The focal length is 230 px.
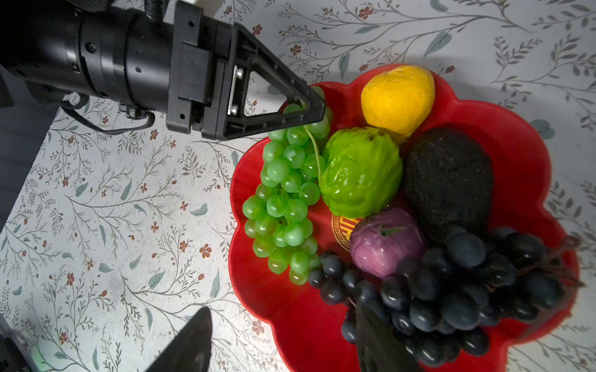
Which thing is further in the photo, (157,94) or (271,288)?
(271,288)

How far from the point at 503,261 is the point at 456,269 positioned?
23 mm

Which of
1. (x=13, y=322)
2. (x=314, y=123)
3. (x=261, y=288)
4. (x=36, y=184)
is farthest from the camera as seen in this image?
(x=36, y=184)

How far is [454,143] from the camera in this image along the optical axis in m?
0.17

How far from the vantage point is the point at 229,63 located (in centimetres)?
13.8

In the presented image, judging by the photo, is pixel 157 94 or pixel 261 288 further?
pixel 261 288

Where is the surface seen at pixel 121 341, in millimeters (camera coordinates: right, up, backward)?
(-235, -194, -292)

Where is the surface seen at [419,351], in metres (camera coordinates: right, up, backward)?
(0.074, -0.095, -0.144)

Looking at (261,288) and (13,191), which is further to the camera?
(13,191)

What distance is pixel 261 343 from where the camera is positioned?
24.1 cm

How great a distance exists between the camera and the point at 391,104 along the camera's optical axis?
179mm

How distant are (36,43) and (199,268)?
9.19 inches

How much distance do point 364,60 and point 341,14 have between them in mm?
72

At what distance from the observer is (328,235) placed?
9.46 inches

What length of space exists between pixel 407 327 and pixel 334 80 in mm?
239

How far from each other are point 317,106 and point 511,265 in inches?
5.74

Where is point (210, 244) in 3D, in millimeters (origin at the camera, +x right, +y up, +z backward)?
(-110, -68, -283)

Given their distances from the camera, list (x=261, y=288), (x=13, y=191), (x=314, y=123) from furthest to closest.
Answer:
(x=13, y=191)
(x=261, y=288)
(x=314, y=123)

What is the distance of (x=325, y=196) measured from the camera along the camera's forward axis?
0.20m

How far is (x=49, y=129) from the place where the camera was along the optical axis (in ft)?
1.45

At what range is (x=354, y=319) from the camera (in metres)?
0.17

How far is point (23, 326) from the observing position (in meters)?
0.35

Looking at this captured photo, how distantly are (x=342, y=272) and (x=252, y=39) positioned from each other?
17.3cm
